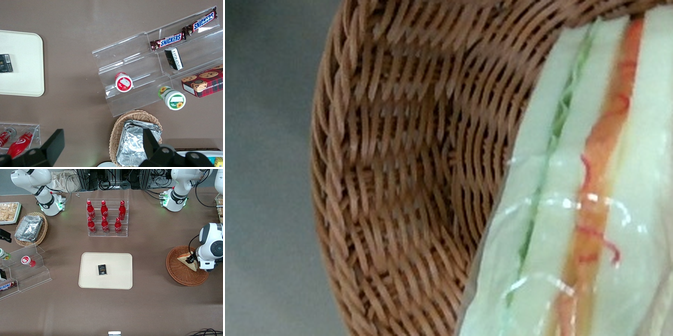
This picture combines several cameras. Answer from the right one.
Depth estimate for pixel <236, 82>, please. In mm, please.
313 mm.
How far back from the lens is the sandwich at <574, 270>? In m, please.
0.157 m.
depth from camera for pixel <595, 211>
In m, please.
0.163 m.
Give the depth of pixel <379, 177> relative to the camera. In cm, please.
24.5 cm.
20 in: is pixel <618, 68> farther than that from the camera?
Nope.
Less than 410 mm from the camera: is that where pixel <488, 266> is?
Yep.
